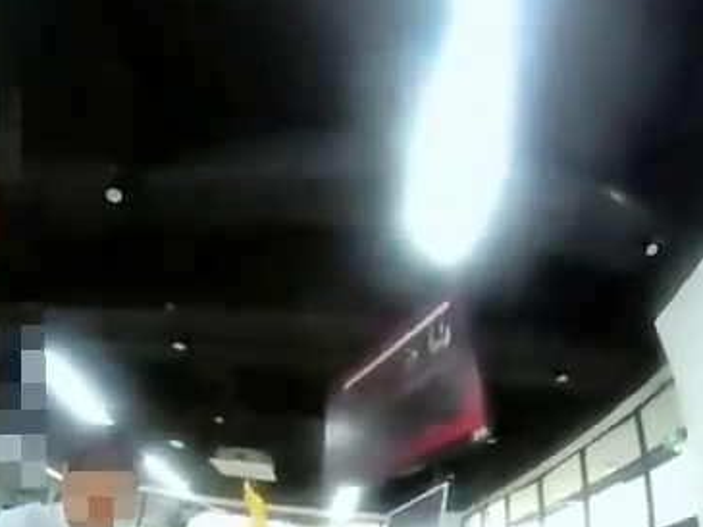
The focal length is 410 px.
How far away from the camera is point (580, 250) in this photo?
2.583 meters

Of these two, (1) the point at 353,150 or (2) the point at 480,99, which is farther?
(1) the point at 353,150

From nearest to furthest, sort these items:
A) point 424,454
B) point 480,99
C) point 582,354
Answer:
point 424,454 < point 480,99 < point 582,354

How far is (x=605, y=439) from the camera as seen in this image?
163.03 inches

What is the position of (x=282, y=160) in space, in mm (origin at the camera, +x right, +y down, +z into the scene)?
(-349, -572, 2165)

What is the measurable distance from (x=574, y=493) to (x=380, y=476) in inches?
192.10

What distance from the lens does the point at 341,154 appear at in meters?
2.163

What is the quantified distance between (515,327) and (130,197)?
9.638ft

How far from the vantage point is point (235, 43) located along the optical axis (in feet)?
5.543

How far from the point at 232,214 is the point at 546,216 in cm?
195.5

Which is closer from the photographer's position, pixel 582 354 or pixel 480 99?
pixel 480 99

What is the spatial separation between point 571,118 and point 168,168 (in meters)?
2.258

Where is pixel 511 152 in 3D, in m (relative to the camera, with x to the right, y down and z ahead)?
(0.918, -0.669, 2.155)

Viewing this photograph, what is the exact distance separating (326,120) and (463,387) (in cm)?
162.9

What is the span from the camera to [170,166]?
2.115 meters

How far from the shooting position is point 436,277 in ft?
9.027

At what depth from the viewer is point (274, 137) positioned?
2.075 m

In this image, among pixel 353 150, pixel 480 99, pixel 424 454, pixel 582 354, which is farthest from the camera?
pixel 582 354

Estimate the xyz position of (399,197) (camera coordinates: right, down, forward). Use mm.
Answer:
(285, -391, 2348)

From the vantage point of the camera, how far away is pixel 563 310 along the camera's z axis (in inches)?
117.63

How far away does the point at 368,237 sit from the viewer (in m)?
2.529

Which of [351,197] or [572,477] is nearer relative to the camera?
[351,197]

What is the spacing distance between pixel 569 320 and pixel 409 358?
104.85 inches
